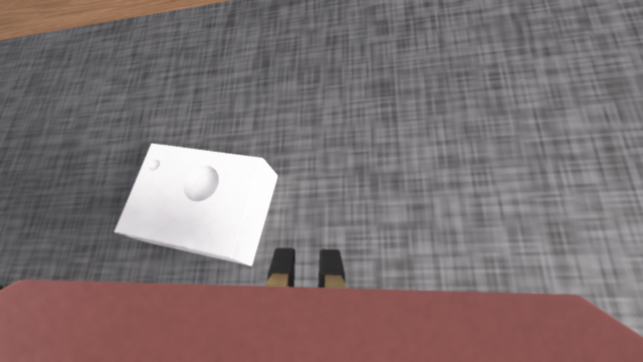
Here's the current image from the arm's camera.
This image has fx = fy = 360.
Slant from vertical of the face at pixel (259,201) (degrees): 0
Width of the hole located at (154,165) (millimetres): 8
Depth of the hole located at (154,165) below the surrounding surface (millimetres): 5
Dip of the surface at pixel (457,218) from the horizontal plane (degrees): 0
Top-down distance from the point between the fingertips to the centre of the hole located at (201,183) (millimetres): 104
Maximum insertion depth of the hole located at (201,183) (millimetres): 9
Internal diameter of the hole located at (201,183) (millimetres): 24
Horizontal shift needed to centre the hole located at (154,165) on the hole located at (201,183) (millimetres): 39
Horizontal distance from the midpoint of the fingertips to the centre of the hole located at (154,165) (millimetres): 141
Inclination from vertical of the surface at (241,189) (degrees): 90
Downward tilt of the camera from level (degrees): 65
